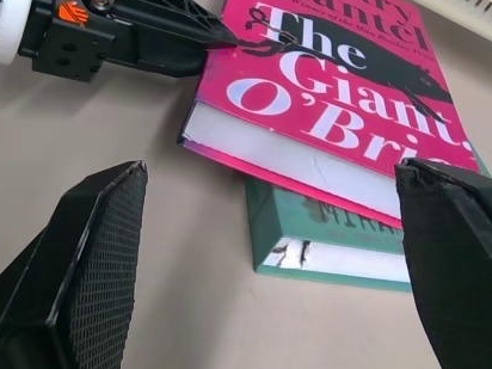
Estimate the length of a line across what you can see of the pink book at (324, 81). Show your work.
Real span ≈ 14.4 cm
Edge pixels: (236, 47), (465, 137)
Span in pixels = sqrt((465 - 236)^2 + (137 - 47)^2) = 246 px
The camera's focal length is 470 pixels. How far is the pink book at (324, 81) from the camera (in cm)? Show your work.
Depth = focal length * real span / span in pixels = 470 * 14.4 / 246 = 27.5 cm
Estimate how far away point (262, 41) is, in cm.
26.7
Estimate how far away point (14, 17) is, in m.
0.186
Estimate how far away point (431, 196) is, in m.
0.084
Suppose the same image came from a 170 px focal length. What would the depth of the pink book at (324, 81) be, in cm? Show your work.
Depth = focal length * real span / span in pixels = 170 * 14.4 / 246 = 10.0 cm
